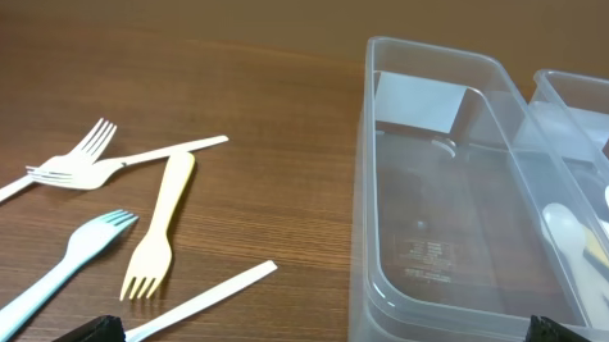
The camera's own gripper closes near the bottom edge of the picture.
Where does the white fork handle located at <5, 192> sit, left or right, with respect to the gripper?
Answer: left
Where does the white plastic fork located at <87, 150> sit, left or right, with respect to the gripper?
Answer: left
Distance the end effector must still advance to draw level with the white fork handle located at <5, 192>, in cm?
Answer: around 20.7 centimeters
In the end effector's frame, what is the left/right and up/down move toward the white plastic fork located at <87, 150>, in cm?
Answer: left 20.5 centimeters and down 5.5 centimeters
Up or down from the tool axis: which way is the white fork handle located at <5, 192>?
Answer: down
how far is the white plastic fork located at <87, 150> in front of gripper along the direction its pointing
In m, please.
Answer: around 0.264 meters
